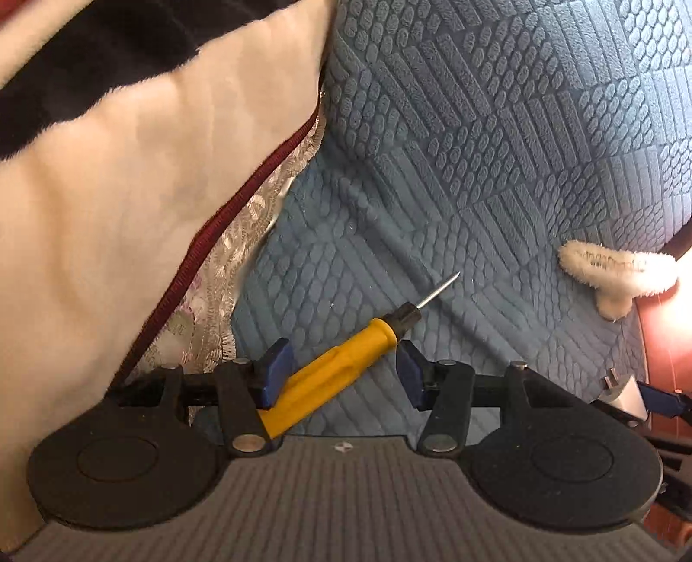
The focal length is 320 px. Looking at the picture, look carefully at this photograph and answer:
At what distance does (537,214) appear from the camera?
0.22 metres

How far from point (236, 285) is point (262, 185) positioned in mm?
56

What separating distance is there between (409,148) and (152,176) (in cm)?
17.4

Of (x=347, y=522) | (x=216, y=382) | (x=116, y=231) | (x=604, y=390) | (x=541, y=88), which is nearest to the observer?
(x=347, y=522)

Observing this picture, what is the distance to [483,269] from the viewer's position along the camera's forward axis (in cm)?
21.7

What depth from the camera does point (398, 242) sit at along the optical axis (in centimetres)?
20.9

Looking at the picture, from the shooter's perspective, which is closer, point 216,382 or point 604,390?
point 216,382

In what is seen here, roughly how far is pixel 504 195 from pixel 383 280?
117mm

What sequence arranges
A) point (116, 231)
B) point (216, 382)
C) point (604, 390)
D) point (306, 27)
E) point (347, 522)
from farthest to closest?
1. point (604, 390)
2. point (306, 27)
3. point (216, 382)
4. point (116, 231)
5. point (347, 522)

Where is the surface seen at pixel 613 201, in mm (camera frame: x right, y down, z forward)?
(220, -60, 193)

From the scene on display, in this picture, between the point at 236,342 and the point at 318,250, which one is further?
the point at 318,250

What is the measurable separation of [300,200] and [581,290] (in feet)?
0.79

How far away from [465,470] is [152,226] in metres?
0.10

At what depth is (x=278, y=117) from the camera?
0.14 metres

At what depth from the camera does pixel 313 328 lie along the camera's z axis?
0.569 feet

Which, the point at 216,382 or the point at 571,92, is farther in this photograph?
the point at 571,92

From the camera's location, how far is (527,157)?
19.6cm

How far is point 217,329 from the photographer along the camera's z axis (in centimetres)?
15.2

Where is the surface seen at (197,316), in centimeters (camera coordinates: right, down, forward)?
(-6.6, 1.9, 13.3)

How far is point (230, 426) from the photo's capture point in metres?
0.07

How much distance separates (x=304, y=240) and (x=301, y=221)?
0.049 feet

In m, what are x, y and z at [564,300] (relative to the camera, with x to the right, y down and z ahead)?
(0.175, 0.021, 0.216)

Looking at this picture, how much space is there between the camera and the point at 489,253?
221mm
